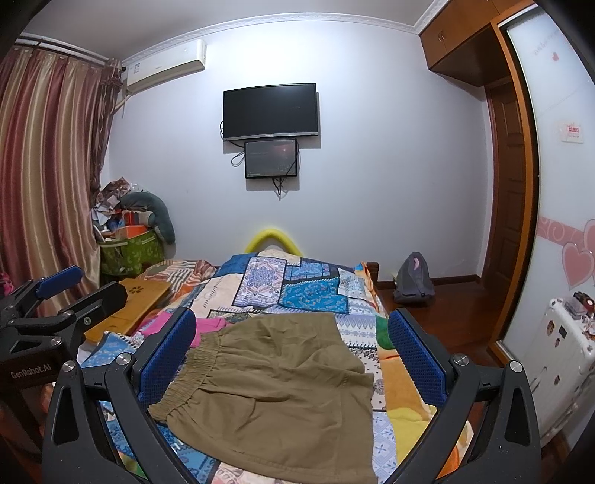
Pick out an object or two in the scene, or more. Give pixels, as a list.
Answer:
- white suitcase [562, 357]

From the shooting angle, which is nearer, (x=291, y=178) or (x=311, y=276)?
(x=311, y=276)

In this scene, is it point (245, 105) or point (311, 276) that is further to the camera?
point (245, 105)

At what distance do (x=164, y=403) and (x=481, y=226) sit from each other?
258.3 cm

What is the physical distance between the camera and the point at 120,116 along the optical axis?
1562 mm

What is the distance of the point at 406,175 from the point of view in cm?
163.3

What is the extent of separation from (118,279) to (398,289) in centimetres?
229.1

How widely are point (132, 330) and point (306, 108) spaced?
5.614 feet

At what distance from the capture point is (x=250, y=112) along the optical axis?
1.502 m

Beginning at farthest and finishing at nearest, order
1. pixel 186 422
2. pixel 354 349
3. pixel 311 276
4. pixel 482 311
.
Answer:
pixel 482 311
pixel 311 276
pixel 354 349
pixel 186 422

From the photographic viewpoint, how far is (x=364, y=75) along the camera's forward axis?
1.410 meters

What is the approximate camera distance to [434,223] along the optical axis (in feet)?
5.670

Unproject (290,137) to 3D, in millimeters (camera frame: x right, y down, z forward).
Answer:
(1, -803, 1565)

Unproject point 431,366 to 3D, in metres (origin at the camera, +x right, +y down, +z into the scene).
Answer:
(0.055, 0.046, 0.068)

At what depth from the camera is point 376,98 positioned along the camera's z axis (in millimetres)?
1465

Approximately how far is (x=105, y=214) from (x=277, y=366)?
6.545 feet

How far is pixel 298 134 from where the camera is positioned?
60.59 inches

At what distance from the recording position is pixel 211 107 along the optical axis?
155.5 centimetres
